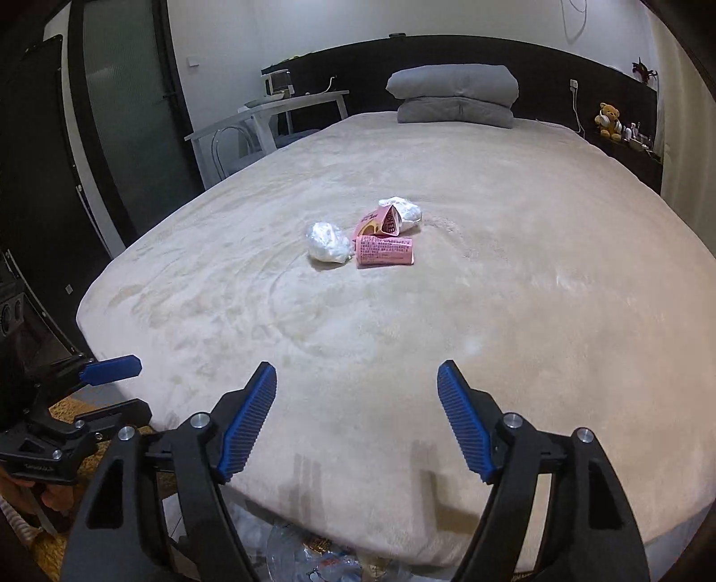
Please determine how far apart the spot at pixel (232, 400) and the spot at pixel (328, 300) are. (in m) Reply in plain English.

From the spot at pixel (232, 400) to the spot at pixel (328, 300) it is 0.193 m.

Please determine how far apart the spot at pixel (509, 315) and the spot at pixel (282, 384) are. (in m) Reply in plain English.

From the spot at pixel (509, 315) to the spot at pixel (282, 384) it is 0.202 m.

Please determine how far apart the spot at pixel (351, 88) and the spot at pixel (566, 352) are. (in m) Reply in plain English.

From the spot at pixel (351, 88) to the spot at pixel (566, 352) it is 2.066 m.

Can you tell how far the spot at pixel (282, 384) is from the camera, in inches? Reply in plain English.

The range from the camera to the spot at pixel (282, 384) is 8.3 in.

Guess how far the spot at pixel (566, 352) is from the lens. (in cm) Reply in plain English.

From where the picture was taken, the spot at pixel (566, 352) is about 17.2 cm away.

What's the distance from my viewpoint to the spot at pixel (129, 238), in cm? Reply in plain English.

The spot at pixel (129, 238) appears at a camera distance of 107.2 cm.

